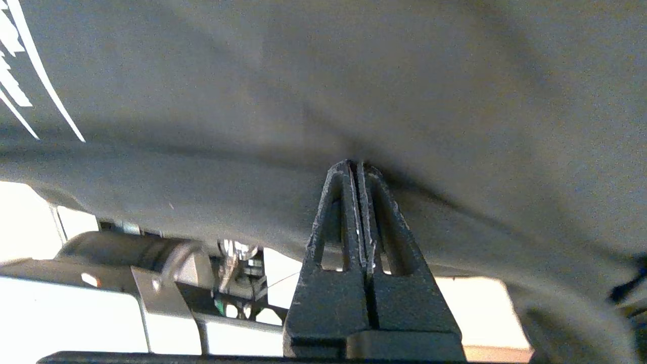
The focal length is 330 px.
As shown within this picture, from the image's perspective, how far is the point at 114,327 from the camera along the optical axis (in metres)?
0.347

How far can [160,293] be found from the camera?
1.137 ft

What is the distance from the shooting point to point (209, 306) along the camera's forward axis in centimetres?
33.8

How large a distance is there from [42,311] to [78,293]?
0.056m

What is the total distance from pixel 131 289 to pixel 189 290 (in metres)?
0.061

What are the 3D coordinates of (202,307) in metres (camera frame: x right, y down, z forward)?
(-0.126, 0.127, 0.335)

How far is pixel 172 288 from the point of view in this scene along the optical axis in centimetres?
35.2

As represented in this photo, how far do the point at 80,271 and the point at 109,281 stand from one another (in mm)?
40

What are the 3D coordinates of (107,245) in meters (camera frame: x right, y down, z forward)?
(-0.291, 0.083, 0.433)

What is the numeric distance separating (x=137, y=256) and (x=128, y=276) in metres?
0.062

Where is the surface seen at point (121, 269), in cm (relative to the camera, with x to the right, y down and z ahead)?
(-23.3, 9.8, 37.0)

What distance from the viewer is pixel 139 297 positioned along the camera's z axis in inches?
13.45

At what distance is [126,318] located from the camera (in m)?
0.341

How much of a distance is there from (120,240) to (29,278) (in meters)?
0.108

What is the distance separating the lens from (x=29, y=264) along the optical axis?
0.368 m

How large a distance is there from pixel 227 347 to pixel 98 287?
15.2 centimetres

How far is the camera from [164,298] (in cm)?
34.2

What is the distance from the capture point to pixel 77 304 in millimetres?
344
